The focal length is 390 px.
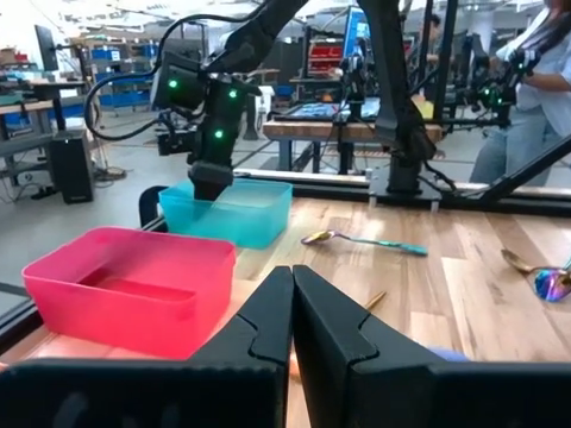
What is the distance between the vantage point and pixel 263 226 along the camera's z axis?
0.55 meters

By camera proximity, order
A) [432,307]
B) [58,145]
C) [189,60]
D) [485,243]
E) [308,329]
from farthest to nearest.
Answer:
1. [58,145]
2. [485,243]
3. [189,60]
4. [432,307]
5. [308,329]

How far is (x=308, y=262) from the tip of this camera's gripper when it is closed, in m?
0.41

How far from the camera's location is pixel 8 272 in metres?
2.12

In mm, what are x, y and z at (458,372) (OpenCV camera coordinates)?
(16, 15, 36)

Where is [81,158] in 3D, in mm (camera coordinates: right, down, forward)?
(-1786, -484, 3246)

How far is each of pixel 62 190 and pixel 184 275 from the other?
341.7 centimetres

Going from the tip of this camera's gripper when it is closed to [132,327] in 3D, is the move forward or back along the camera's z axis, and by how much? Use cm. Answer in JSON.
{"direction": "forward", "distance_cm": 23.5}

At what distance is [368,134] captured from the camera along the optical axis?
5.510ft

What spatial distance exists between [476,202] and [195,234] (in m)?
0.49

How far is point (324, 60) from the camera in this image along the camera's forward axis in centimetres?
337.9

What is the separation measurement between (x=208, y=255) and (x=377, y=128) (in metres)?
0.42

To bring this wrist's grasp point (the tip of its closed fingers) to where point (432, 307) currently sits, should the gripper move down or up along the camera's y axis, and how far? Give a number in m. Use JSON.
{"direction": "down", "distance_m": 0.080}

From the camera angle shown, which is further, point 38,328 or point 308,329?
point 38,328

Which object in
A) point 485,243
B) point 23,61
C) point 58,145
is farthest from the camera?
point 23,61

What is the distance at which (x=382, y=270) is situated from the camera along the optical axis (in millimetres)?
499

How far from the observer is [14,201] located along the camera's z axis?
3296 mm

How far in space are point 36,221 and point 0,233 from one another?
0.26m

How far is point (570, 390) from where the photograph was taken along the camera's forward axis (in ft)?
0.12

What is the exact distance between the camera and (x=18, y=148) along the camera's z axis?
3238 millimetres

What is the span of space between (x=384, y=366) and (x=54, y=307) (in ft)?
1.29

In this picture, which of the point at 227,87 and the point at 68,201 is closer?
the point at 227,87

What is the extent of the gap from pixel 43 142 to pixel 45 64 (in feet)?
3.13

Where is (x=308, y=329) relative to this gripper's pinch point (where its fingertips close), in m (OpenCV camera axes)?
(0.002, 0.004, -0.029)

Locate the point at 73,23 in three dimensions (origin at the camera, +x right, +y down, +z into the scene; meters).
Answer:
(-2.194, -1.973, 3.819)

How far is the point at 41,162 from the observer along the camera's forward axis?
370.6 cm

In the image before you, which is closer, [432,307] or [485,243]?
[432,307]
